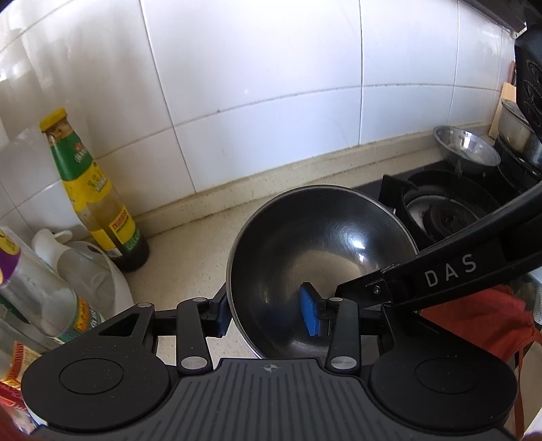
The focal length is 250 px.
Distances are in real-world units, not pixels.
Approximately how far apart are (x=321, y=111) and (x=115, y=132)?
326 millimetres

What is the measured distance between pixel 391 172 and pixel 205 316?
0.479 meters

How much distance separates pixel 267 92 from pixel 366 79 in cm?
18.8

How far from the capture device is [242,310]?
0.127 meters

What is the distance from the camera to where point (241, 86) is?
1.049ft

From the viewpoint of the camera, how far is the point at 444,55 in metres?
0.365

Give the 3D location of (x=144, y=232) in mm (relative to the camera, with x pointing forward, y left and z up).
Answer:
(399, 216, -5)

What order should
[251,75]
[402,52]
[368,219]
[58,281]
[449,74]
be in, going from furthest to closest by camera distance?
[449,74] > [402,52] > [251,75] > [58,281] > [368,219]

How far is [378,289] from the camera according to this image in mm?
113

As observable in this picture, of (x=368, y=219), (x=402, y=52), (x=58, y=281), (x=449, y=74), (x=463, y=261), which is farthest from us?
(x=449, y=74)

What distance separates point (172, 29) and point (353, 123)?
0.346 meters

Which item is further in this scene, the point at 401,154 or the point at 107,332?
the point at 401,154

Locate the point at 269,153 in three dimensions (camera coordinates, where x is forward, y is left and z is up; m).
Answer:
(0.412, 0.001, 0.126)

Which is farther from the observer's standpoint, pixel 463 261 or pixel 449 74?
pixel 449 74

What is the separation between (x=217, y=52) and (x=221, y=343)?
0.370 m

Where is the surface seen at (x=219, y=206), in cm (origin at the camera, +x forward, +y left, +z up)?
(42.5, 8.6, 3.9)

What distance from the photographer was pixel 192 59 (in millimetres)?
270

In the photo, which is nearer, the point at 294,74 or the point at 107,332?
the point at 107,332

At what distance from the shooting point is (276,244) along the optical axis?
6.19 inches

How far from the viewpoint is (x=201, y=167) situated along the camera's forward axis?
0.383 m

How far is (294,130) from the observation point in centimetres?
39.7

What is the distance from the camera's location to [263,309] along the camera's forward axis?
146mm

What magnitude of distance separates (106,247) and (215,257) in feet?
0.543
